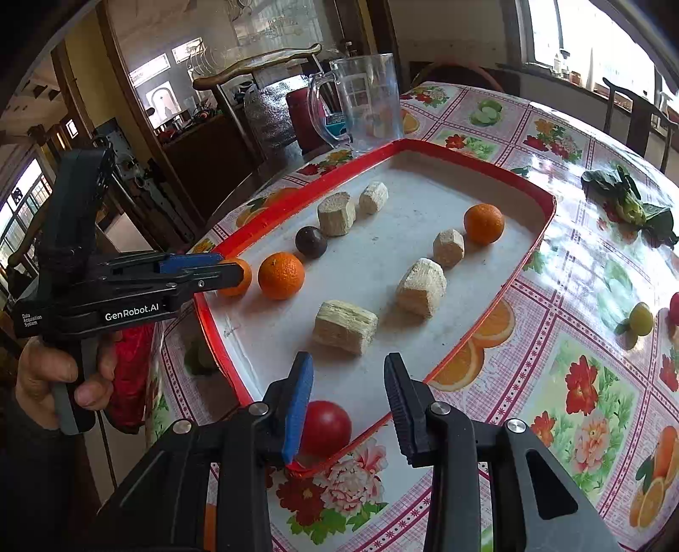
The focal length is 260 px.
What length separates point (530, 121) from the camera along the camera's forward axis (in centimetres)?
27.3

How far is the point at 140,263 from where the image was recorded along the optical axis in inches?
6.41

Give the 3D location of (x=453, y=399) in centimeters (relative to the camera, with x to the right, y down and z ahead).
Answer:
(6.3, 6.3, 13.5)

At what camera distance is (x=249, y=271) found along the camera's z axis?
21.0cm

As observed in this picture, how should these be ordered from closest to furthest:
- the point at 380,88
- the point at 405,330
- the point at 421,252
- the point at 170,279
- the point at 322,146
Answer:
1. the point at 170,279
2. the point at 405,330
3. the point at 421,252
4. the point at 380,88
5. the point at 322,146

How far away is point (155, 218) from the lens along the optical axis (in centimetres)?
92.8

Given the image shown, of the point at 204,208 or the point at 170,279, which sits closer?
the point at 170,279

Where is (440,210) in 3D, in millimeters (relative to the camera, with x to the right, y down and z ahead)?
(90, -78, 230)

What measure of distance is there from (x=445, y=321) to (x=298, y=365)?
0.104 meters

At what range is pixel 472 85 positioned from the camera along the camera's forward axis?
1075 millimetres

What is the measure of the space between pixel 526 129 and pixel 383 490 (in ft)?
1.562

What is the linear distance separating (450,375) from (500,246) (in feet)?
0.398

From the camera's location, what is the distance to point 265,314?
0.651 ft

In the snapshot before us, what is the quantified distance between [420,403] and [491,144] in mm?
375

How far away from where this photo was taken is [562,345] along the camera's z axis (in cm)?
13.3

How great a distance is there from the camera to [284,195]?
31.1cm

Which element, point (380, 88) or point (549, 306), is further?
point (380, 88)

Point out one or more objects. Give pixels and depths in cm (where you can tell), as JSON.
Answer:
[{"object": "red-rimmed tray", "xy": [486, 168], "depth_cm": 22.6}, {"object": "red tomato", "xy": [326, 427], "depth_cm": 11.8}, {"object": "small green fruit", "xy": [641, 319]}]
